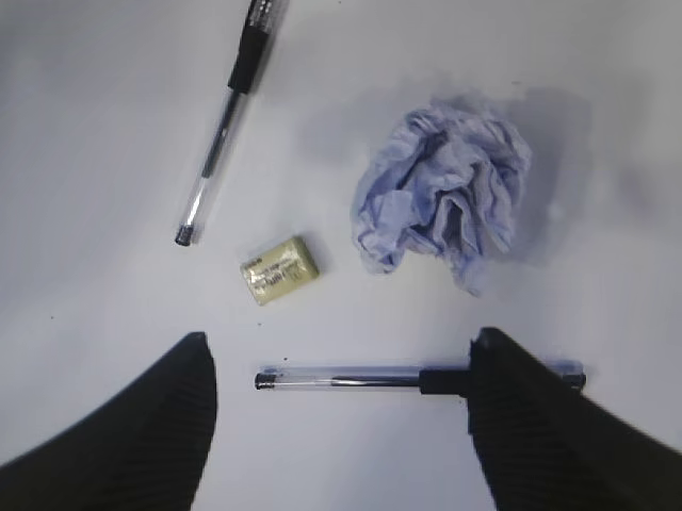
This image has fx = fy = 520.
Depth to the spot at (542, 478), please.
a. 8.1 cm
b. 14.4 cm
a
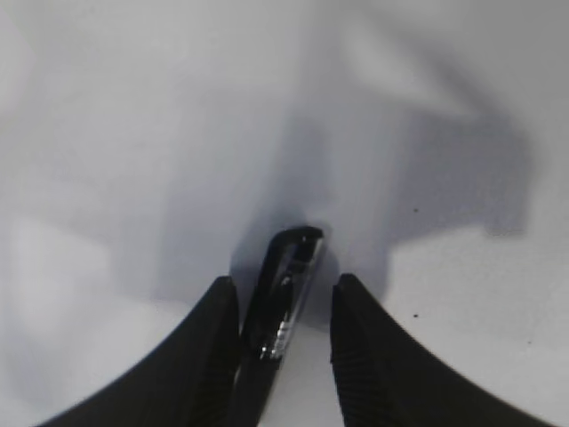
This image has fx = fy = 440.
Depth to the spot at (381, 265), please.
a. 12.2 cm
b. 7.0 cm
a
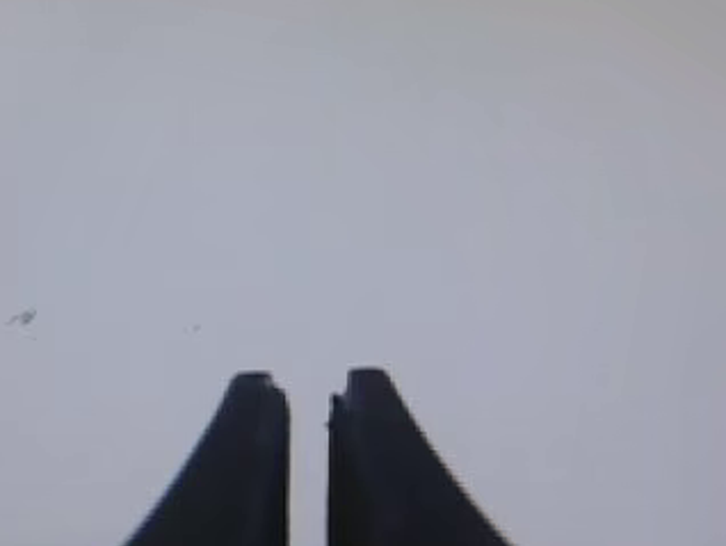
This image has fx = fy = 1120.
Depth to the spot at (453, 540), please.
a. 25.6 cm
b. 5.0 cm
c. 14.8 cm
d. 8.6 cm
d
